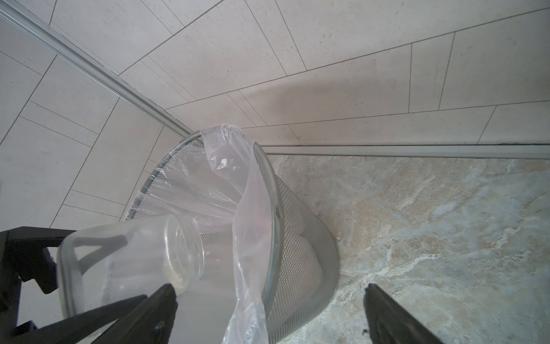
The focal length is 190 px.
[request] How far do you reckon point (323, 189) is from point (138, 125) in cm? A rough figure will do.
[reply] approx. 58 cm
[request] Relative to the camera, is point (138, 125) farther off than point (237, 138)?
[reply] yes
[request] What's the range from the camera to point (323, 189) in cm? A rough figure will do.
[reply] approx. 44 cm
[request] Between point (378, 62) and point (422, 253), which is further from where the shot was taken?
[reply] point (422, 253)
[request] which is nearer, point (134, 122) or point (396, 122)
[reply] point (396, 122)
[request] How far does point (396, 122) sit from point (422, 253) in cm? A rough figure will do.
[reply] approx. 21 cm
